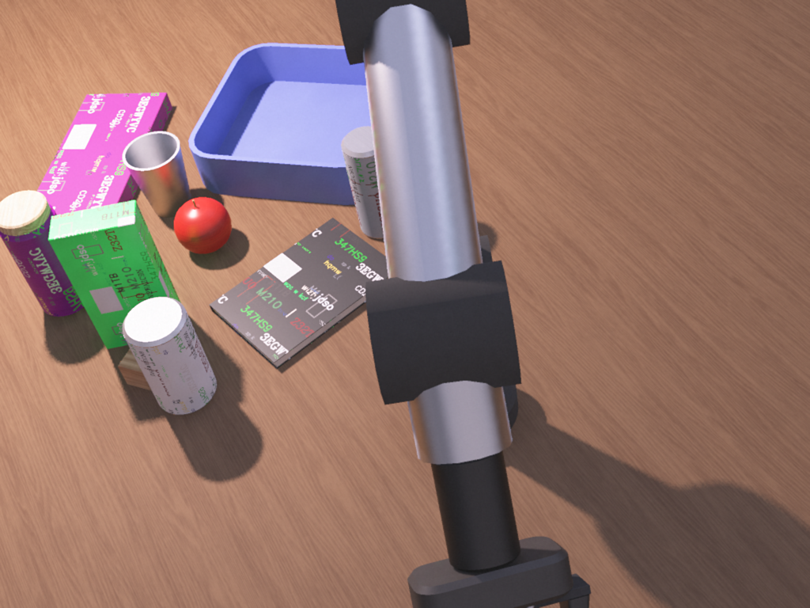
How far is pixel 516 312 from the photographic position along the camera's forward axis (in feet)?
4.017

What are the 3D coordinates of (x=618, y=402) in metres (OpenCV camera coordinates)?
(0.214, 0.099, 1.127)

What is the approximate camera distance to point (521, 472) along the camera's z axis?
42.88 inches

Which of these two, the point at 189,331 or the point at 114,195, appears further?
the point at 114,195

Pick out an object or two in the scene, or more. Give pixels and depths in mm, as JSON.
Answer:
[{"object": "bin", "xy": [282, 124], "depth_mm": 1495}, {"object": "jar", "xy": [37, 252], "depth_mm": 1235}]

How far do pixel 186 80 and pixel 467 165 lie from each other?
3.325 feet

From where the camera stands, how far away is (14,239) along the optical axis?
1.221m

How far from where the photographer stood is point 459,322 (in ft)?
2.021

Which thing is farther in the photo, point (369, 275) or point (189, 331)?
point (369, 275)

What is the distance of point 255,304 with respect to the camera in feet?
4.172

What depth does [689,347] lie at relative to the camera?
1.160m

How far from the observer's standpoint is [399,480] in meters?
1.103

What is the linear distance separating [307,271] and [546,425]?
1.137ft

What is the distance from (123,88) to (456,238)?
1.091 meters

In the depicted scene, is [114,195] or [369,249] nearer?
[369,249]

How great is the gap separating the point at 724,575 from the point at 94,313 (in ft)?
2.310

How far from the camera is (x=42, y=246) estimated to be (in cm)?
123.4

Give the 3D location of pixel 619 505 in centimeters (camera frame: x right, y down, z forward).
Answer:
(20.1, 18.8, 105.0)
